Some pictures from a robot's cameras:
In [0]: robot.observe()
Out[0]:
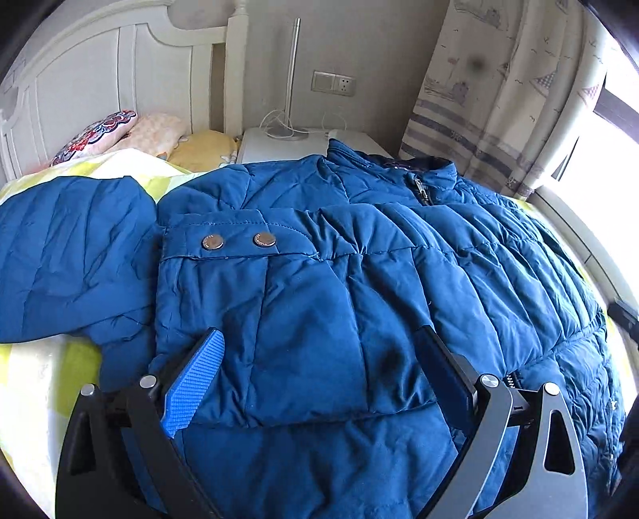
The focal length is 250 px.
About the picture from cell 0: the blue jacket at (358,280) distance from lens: 15 cm
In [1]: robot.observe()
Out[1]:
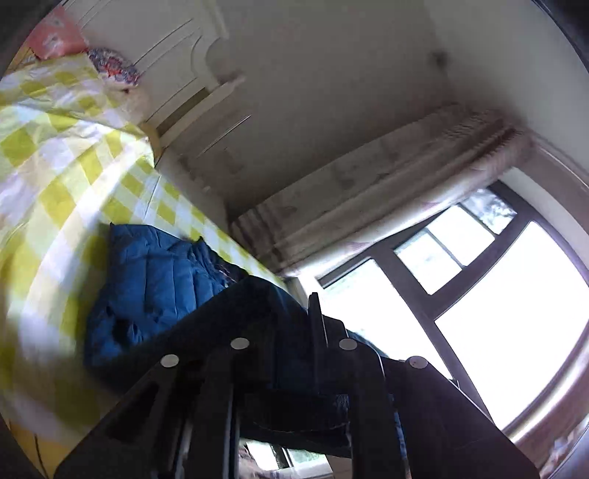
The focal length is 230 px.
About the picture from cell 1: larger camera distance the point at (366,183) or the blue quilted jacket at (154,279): the point at (366,183)
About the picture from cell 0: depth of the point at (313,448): 9 cm
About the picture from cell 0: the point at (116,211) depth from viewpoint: 14 cm
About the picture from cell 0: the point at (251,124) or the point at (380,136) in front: the point at (251,124)
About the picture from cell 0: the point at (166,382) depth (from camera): 7 cm
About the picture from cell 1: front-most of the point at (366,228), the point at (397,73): the point at (366,228)
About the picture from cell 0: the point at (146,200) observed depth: 17 cm
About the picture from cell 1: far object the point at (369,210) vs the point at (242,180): the point at (242,180)
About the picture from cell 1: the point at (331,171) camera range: 126 cm
